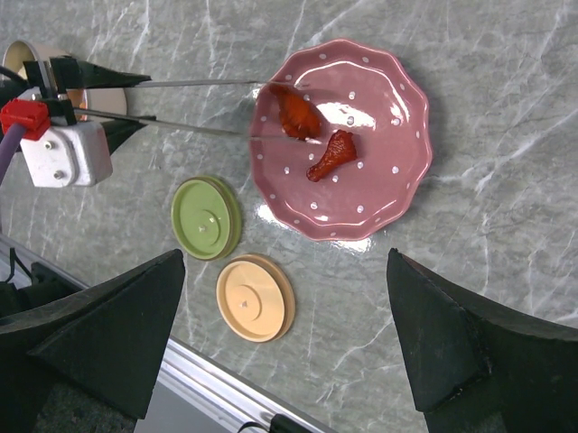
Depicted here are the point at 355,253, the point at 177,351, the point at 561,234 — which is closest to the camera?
the point at 561,234

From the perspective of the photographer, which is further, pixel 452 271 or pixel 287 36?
pixel 287 36

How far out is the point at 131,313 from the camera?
0.339ft

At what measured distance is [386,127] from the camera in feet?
1.09

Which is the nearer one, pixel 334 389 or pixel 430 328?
pixel 430 328

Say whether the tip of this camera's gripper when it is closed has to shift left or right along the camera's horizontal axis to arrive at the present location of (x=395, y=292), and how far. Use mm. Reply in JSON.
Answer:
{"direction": "right", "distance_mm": 43}

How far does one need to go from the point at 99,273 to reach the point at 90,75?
1.445 feet

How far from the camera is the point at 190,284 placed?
20.17 inches

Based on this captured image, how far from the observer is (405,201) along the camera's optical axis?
0.32 m

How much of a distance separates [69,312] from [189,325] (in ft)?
1.57

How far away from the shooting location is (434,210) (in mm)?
332

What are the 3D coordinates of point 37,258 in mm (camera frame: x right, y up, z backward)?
(-542, -92, -737)

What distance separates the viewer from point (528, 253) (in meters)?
0.30

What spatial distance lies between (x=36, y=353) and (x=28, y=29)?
790mm

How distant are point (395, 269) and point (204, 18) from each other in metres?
0.42

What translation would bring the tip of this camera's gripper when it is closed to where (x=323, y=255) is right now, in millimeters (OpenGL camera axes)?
(37, -27, -248)

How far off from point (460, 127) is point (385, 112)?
6.7cm

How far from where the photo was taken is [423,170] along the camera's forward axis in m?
0.31

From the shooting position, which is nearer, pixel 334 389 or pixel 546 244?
pixel 546 244

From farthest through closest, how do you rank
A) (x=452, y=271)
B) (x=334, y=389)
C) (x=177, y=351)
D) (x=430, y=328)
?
1. (x=177, y=351)
2. (x=334, y=389)
3. (x=452, y=271)
4. (x=430, y=328)

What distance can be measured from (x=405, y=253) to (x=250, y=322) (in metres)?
0.22

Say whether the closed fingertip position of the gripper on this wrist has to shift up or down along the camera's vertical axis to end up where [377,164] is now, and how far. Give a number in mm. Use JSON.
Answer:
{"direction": "up", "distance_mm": 67}

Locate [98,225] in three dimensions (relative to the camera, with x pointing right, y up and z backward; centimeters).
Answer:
(-33.8, -1.8, -60.6)

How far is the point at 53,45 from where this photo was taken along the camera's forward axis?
595 millimetres

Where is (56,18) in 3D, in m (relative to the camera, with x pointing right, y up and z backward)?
(-0.396, 0.325, -0.582)

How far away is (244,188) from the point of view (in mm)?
439

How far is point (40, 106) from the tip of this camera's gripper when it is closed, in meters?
0.19
